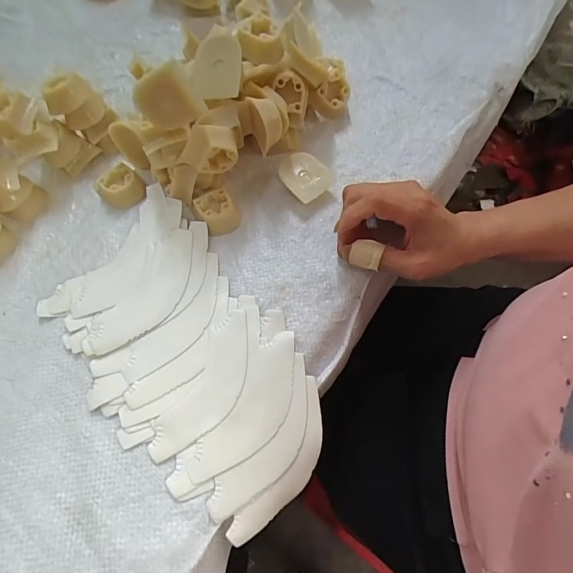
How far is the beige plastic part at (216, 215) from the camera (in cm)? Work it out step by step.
Opposite edges: (206, 192), (228, 233)
Real size ≈ 4.1 cm
Size in the image = √((228 − 206)² + (233 − 192)²) = 47 px
Focal length ≈ 380 px
Distance = focal length × real size ÷ size in the image = 380 × 4.1 ÷ 47 = 33.1 cm
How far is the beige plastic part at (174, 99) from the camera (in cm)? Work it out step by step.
Opposite edges: (150, 71), (183, 126)
Real size ≈ 4.5 cm
Size in the image = √((183 − 150)² + (126 − 71)²) = 64 px
Distance = focal length × real size ÷ size in the image = 380 × 4.5 ÷ 64 = 26.7 cm
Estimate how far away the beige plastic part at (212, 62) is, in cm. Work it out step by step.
Opposite edges: (215, 25), (215, 99)
Real size ≈ 5.5 cm
Size in the image = 99 − 25 = 74 px
Distance = focal length × real size ÷ size in the image = 380 × 5.5 ÷ 74 = 28.2 cm
